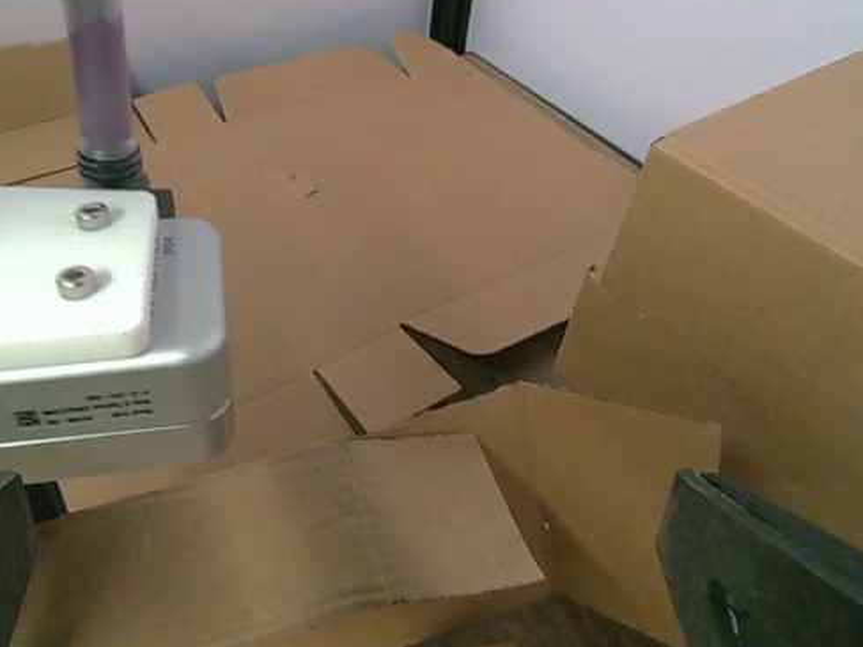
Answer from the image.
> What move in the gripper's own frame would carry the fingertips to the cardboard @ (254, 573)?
Left by 21 mm, down by 64 mm, forward by 45 mm
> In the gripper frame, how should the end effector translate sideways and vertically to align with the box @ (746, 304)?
Right by 121 mm, down by 27 mm
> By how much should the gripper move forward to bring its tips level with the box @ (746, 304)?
112 mm
